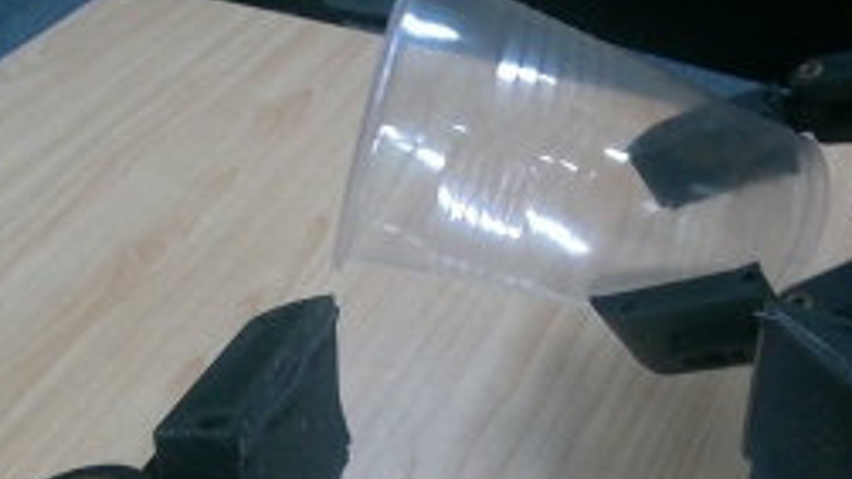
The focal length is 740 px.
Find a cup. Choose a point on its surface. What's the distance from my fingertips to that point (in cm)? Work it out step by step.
Where the fingertips would meet: pixel (541, 379), depth ≈ 11.4 cm
Cup: pixel (561, 174), depth ≈ 14.8 cm
Forward = object depth - fingertip depth = 14.8 - 11.4 = 3.4 cm
Right of the fingertips ≈ 0.7 cm
Down from the fingertips ≈ -3.9 cm
Straight-line distance = √(forward² + right² + down²) = √(3.4² + 0.7² + (-3.9)²) = 5.2 cm
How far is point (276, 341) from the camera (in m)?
0.090
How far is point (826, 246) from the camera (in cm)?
29.7
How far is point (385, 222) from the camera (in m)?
0.145
